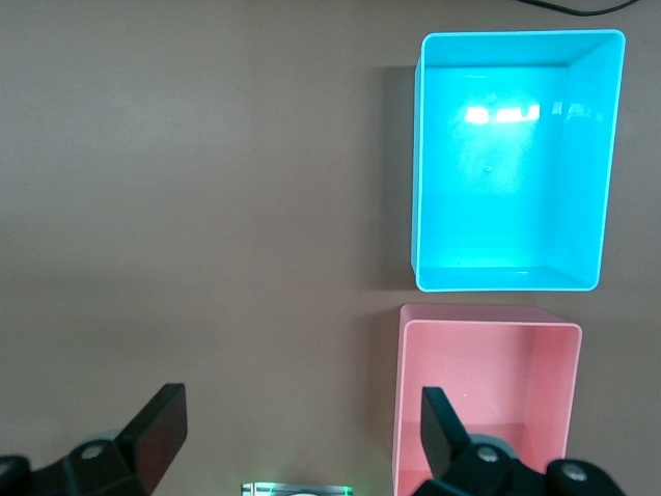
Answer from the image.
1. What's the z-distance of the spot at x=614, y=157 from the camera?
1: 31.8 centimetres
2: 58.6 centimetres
2: 58.6 centimetres
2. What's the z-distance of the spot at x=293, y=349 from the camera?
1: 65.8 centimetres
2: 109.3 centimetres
1: 65.8 centimetres
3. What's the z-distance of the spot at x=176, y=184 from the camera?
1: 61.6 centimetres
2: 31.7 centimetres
1: 61.6 centimetres
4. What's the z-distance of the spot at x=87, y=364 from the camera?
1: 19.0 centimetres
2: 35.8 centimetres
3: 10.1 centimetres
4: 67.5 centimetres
4: 67.5 centimetres
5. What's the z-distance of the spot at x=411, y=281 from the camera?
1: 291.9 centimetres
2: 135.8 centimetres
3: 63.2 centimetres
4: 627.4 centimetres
3: 63.2 centimetres
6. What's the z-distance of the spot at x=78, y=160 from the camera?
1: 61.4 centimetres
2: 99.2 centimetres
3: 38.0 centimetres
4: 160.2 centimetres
1: 61.4 centimetres
